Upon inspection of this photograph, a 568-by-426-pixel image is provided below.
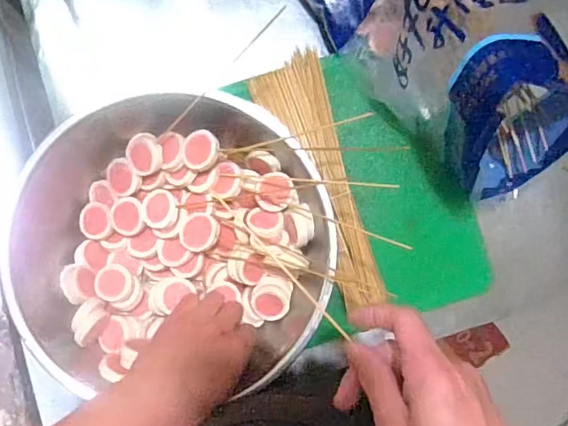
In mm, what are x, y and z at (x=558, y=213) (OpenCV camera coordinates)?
(341, 0, 646)

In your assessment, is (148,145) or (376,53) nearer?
(148,145)

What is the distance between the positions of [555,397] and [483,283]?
0.98 m

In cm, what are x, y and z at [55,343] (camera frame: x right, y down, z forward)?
(-22.1, 12.6, 49.0)

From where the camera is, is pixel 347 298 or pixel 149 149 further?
pixel 347 298

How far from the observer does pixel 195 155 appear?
510 mm

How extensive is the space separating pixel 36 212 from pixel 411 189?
1.364ft

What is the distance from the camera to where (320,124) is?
1.943 feet

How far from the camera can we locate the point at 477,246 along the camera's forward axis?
61.1cm

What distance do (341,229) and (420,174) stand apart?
117 mm

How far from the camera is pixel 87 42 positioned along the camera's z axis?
24.57 inches

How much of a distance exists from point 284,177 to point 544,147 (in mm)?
281

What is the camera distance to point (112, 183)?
21.19 inches

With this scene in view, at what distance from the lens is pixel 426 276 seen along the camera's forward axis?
62.8 cm

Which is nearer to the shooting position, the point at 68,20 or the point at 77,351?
the point at 77,351

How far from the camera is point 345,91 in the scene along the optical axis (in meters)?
0.61

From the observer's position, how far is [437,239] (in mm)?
615

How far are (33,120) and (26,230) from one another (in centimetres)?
15.9

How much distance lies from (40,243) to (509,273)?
54.1cm

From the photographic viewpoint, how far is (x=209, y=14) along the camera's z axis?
635mm

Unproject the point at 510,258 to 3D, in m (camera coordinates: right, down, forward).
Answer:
(0.280, 0.056, 0.643)

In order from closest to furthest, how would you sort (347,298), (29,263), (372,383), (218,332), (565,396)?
1. (372,383)
2. (218,332)
3. (29,263)
4. (347,298)
5. (565,396)

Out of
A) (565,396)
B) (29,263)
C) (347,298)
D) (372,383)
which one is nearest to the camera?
(372,383)
